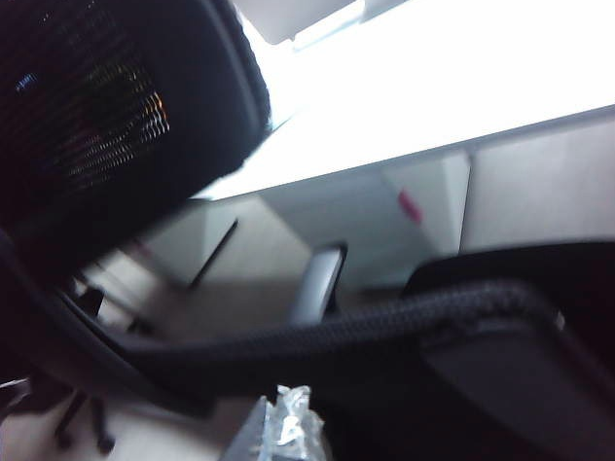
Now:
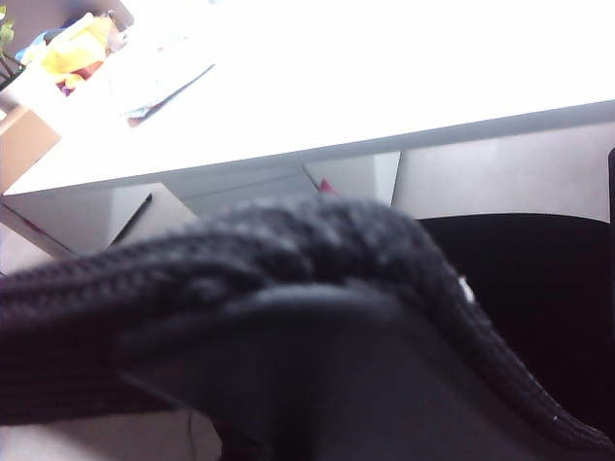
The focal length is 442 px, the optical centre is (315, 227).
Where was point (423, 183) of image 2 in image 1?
[497, 191]
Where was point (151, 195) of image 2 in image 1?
[237, 221]
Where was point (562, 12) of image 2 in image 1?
[605, 31]
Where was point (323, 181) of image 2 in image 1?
[401, 192]
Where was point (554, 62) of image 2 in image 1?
[598, 71]
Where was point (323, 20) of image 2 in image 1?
[402, 53]
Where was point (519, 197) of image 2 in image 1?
[594, 199]
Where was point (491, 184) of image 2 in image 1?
[566, 188]
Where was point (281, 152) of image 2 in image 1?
[380, 158]
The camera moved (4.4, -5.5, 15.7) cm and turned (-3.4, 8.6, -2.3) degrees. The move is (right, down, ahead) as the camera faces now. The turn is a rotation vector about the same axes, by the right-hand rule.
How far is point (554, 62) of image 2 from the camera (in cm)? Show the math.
Same point in image 1: (598, 71)
Lens distortion: small
Without the rotation = (598, 71) rotated by (3.4, -8.6, 2.3) degrees = (523, 64)
Shift in x = 523 − 554 = -31 px
Pixels from centre = 523 − 315 = 208 px
Depth = (focal length × move right − pixels from centre × move ahead) / shift = (442 × 4.4 − 208 × 15.7) / (-31) = (1944.8 − 3265.6) / (-31) = -1320.8 / (-31) = 42.6 cm
